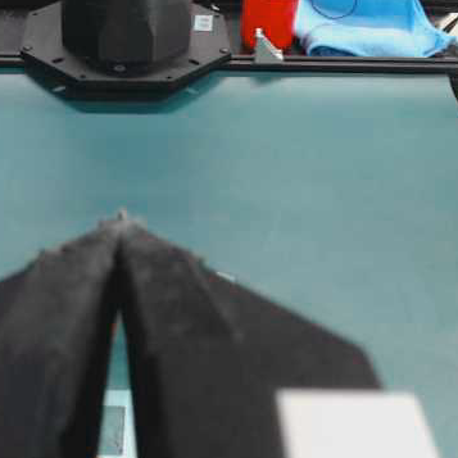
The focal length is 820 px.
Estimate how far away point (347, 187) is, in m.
0.663
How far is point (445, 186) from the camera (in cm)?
66.8
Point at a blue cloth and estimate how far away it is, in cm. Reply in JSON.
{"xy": [371, 16], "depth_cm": 90.3}
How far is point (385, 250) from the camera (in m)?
0.594
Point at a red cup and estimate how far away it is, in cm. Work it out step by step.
Pixel: (272, 4)
Edge pixels: (242, 10), (295, 12)
Size in pixels = sqrt((295 - 242)^2 + (12 - 10)^2) = 53 px
True size: about 5.5 cm
Distance = focal length * true size / size in pixels = 820 * 5.5 / 53 = 85.1 cm
